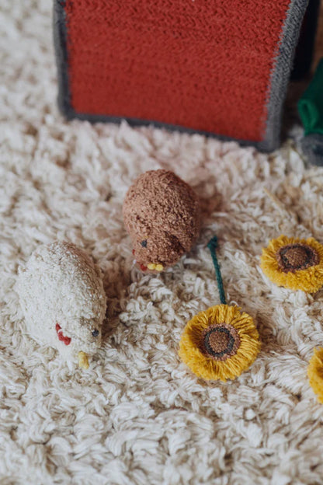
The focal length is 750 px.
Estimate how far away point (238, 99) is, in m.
0.657
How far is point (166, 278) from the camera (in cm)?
59.8
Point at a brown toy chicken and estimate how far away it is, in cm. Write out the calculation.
Position in the image: (161, 219)
Edges: (159, 271), (161, 169)
Span in pixels = sqrt((161 - 159)^2 + (271 - 169)^2) = 102 px
Physical span ≈ 7.7 cm
Depth = focal length * physical span / span in pixels = 750 * 7.7 / 102 = 56.6 cm
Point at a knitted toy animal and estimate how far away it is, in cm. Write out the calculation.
Position in the image: (64, 299)
Edges: (48, 245), (84, 368)
Span in pixels = sqrt((84 - 48)^2 + (368 - 245)^2) = 128 px
Physical span ≈ 9.2 cm
Depth = focal length * physical span / span in pixels = 750 * 9.2 / 128 = 53.9 cm
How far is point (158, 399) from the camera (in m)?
0.536
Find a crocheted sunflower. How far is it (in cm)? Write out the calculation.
Position in the image: (220, 343)
Edges: (182, 360), (255, 326)
Span in pixels = sqrt((255 - 182)^2 + (360 - 326)^2) = 81 px
Physical span ≈ 5.7 cm
Depth = focal length * physical span / span in pixels = 750 * 5.7 / 81 = 52.8 cm
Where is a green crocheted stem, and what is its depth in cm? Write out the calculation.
Position in the image: (217, 268)
Edges: (212, 238), (224, 304)
Span in pixels = sqrt((224 - 212)^2 + (304 - 238)^2) = 67 px
Physical span ≈ 5.4 cm
Depth = focal length * physical span / span in pixels = 750 * 5.4 / 67 = 60.4 cm
